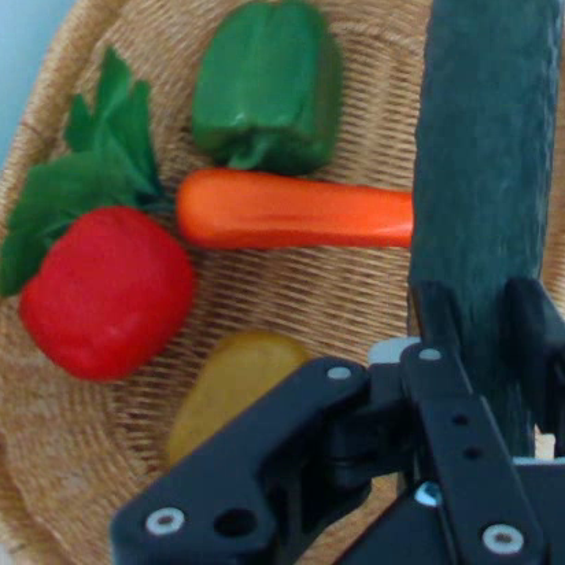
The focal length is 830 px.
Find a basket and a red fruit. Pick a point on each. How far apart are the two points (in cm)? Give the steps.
Basket: pixel (30, 455), depth ≈ 39.1 cm
Red fruit: pixel (106, 291), depth ≈ 37.3 cm
Offset across the image ≈ 8.7 cm
Depth offset = 39.1 - 37.3 = 1.8 cm
Total distance = √(offset across the image² + depth offset²) = √(8.7² + 1.8²) = 8.9 cm
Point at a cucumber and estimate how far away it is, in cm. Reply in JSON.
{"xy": [490, 140], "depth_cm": 18.9}
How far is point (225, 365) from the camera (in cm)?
38.5
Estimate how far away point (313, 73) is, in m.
0.40
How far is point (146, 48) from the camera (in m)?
0.44
